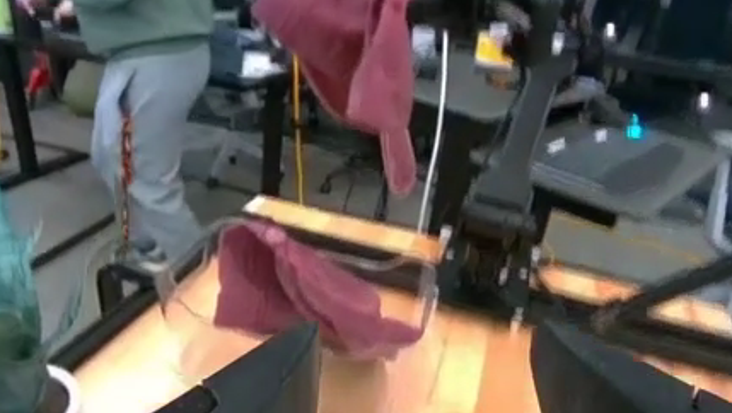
Prompt: Between the spot at [476, 11] and the spot at [635, 319], how much farther out is the latter (metres)?
Response: 0.27 m

Prompt: Distance from camera: which is greater, the spot at [226, 181] or the spot at [480, 86]?
Response: the spot at [226, 181]

Prompt: The spot at [9, 28] is how far from the camera (metres)?
Response: 2.63 m

Prompt: Could you estimate how far the spot at [635, 156] is from the camera (metres)?
Response: 1.28 m

